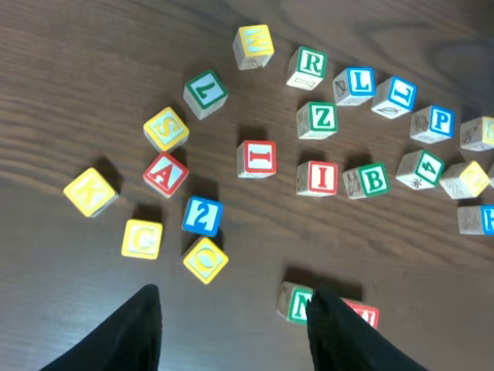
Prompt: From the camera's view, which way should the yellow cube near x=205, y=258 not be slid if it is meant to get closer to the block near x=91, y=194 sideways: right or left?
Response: right

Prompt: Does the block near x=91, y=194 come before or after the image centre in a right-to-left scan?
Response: after

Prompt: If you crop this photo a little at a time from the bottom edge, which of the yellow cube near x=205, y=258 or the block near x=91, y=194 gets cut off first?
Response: the yellow cube

